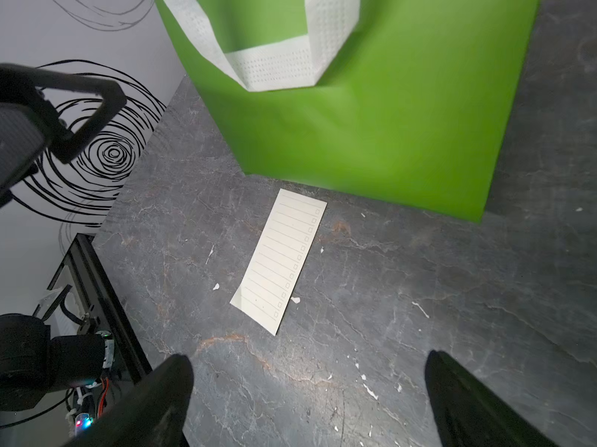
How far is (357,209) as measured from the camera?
248 millimetres

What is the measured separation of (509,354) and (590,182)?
12.3 cm

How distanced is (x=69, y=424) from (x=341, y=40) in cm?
57.5

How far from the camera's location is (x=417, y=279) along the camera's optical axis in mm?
203

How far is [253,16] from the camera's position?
146 mm

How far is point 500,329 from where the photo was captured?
6.62 inches

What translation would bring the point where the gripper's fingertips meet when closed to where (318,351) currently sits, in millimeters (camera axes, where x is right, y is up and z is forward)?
(14, -59, 135)

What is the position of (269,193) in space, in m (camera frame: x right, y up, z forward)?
(-0.036, 0.034, 0.315)

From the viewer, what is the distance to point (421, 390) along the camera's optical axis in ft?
0.597

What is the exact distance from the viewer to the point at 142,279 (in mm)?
403

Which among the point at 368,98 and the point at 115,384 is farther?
the point at 115,384

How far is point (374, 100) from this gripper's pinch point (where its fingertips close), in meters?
0.132

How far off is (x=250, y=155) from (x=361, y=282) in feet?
0.518

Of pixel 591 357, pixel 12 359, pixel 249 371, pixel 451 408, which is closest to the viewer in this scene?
pixel 451 408

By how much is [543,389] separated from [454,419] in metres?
0.133

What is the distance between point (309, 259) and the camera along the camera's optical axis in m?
0.261

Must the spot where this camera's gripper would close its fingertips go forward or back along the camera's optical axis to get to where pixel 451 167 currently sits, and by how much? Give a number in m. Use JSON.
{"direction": "forward", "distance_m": 0.052}

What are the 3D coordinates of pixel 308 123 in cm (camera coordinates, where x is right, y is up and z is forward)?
(0.8, 6.7, 17.9)

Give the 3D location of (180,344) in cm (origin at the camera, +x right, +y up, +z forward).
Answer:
(-14.9, -14.2, 32.3)

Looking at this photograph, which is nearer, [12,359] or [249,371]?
[249,371]

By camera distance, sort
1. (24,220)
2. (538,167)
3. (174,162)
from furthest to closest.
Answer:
(24,220) > (174,162) > (538,167)

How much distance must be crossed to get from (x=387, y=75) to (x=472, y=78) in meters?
0.040

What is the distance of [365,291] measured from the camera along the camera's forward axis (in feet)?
0.730

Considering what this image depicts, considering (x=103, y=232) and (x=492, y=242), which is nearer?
(x=492, y=242)

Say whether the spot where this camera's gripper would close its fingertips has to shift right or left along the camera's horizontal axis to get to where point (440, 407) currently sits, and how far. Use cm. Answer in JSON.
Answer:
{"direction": "right", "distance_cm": 4.5}

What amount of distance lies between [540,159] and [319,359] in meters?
0.234

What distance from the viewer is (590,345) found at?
0.145 m
